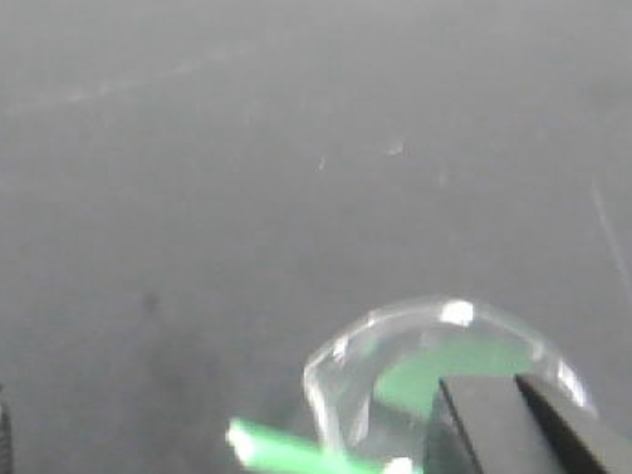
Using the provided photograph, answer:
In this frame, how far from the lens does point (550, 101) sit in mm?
310

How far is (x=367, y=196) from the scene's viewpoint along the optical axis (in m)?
0.28

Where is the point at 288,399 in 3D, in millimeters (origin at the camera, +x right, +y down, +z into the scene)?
(-7, 41, 230)

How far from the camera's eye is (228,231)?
26.1cm

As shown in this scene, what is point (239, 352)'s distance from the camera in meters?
0.24

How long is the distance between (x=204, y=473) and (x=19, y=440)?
45 millimetres

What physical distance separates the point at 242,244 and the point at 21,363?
7.0cm

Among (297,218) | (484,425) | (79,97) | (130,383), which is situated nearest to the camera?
(484,425)

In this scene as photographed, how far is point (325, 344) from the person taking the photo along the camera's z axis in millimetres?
241

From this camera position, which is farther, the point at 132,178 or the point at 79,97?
the point at 79,97

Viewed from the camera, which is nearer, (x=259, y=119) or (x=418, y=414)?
(x=418, y=414)

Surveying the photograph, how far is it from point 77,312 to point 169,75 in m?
0.10

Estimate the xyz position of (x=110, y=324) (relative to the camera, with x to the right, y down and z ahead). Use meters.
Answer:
(-0.054, 0.023, 0.237)

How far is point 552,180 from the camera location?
11.30 inches

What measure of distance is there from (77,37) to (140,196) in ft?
0.26

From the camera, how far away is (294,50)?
31.5cm

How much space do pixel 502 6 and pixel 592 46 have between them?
3.6cm

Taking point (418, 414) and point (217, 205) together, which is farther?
point (217, 205)

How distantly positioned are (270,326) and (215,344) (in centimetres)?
1.6

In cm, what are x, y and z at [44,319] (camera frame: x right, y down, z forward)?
(-7.2, 2.2, 23.7)

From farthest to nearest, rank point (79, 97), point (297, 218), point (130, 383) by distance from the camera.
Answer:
point (79, 97) → point (297, 218) → point (130, 383)

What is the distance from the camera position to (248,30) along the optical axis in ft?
1.05

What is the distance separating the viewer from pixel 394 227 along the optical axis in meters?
0.27
